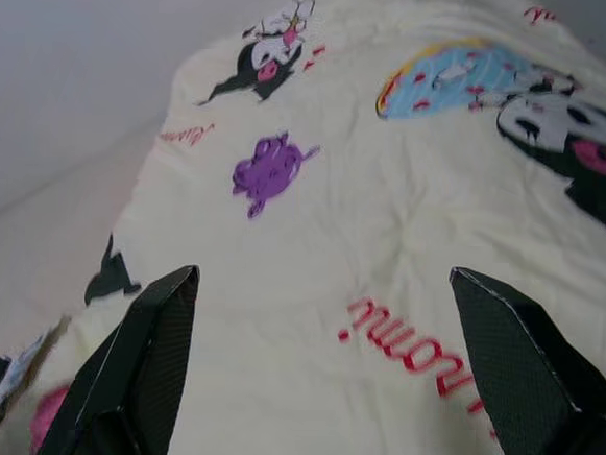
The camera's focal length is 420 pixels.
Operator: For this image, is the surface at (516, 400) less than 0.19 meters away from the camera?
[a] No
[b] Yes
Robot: [b] Yes
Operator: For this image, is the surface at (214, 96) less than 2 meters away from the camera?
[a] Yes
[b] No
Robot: [a] Yes
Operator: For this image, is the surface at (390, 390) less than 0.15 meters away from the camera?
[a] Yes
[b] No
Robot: [b] No
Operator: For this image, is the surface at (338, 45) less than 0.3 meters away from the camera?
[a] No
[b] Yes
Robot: [a] No
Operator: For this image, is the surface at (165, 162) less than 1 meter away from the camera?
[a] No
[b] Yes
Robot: [b] Yes
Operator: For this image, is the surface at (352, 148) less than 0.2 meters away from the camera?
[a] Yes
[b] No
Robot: [b] No
